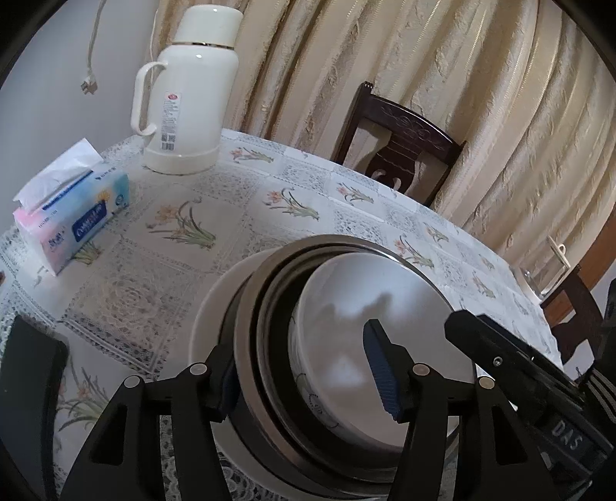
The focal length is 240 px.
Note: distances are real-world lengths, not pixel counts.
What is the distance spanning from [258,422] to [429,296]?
5.16 inches

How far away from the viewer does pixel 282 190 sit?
1.093 feet

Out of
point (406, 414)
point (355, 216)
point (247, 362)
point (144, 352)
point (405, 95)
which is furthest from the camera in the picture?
point (405, 95)

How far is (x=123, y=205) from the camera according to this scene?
0.20 meters

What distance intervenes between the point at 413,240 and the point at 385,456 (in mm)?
365

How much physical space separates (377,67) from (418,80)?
0.13 meters

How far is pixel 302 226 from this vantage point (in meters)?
0.29

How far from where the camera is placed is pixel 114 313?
0.13 m

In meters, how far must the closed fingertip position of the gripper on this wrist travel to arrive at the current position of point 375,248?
0.08

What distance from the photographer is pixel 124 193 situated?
18.9 centimetres

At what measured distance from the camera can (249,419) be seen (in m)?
0.08

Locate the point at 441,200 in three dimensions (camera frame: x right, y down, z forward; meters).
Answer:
(0.421, -0.195, 0.645)

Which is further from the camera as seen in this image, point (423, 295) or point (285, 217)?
point (285, 217)

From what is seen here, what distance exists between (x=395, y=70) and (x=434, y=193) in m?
0.43

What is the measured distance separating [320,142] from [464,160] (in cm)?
46.0

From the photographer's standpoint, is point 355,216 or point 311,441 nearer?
point 311,441

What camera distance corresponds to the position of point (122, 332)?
0.13 metres

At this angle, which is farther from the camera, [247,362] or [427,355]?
[427,355]

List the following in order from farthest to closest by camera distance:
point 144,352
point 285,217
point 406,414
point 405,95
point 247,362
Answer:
point 405,95 > point 285,217 > point 144,352 > point 247,362 > point 406,414

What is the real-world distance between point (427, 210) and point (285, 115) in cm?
46.9

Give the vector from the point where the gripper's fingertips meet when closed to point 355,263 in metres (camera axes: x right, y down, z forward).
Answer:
(0.029, -0.034, 0.012)

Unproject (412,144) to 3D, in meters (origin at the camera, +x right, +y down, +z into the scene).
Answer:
(0.329, -0.370, 0.632)

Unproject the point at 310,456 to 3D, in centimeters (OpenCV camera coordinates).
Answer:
(0.1, 7.7, 7.1)

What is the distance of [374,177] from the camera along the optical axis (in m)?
0.72

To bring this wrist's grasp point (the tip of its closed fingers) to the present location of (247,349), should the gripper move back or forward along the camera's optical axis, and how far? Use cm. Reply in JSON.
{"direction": "back", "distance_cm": 3.9}

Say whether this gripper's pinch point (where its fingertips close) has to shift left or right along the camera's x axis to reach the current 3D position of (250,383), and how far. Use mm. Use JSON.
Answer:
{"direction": "left", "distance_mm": 23}

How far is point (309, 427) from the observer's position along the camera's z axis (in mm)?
81
